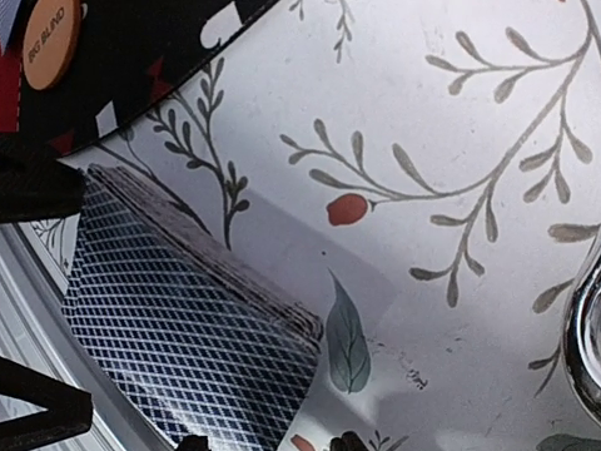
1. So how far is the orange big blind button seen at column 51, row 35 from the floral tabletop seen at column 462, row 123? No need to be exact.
16 cm
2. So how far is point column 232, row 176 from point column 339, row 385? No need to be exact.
6 cm
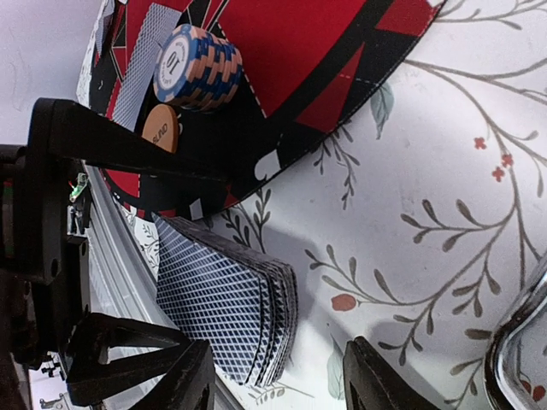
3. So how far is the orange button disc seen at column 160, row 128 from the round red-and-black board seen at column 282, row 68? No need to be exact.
10 cm
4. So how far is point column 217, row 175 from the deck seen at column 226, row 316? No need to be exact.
6 cm
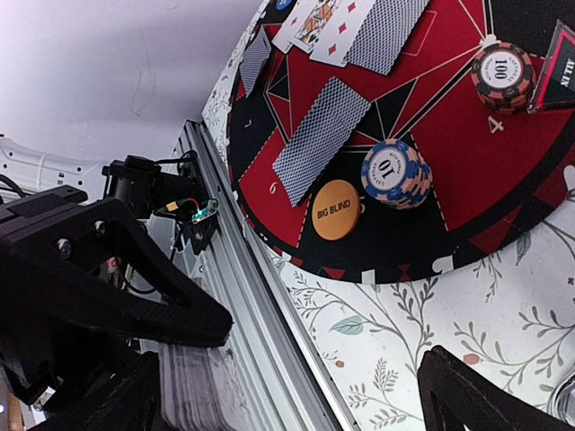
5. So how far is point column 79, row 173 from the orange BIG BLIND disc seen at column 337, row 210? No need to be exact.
34 cm
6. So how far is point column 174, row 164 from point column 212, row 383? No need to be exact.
55 cm
